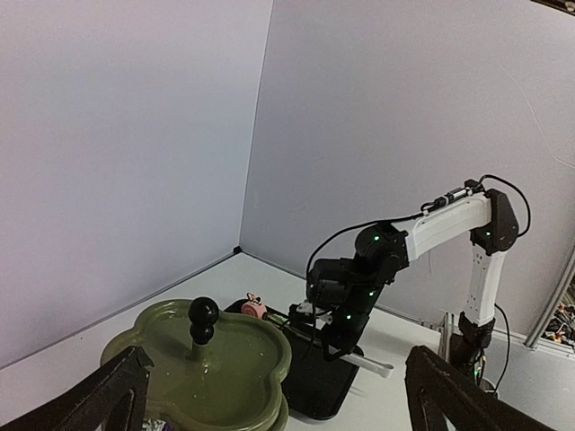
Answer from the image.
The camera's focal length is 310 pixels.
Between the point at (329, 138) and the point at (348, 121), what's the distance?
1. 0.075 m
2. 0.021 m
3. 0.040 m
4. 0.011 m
1.

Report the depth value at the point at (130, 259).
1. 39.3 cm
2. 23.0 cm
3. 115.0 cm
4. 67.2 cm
4.

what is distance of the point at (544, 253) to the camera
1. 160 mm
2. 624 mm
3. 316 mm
2.

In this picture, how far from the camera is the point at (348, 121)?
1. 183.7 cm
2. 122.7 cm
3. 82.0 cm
3.

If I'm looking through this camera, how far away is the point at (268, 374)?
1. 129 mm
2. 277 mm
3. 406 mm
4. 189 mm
2.

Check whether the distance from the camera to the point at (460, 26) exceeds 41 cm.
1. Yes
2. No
1.

